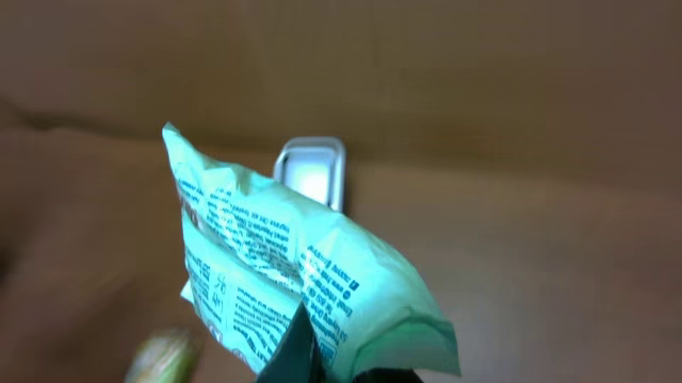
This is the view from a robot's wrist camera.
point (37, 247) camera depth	58.2 cm.
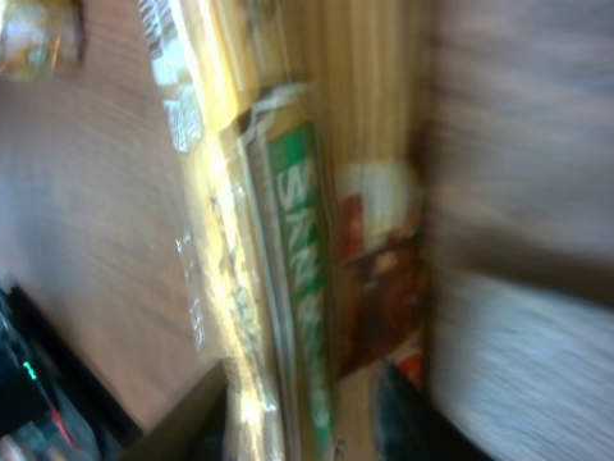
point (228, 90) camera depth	7.8 cm.
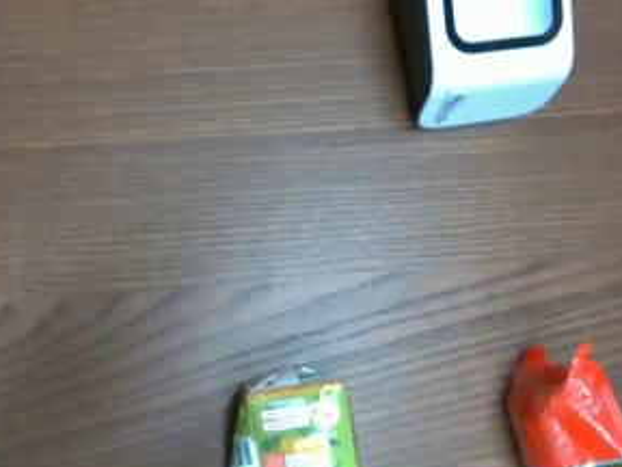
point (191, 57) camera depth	44.1 cm.
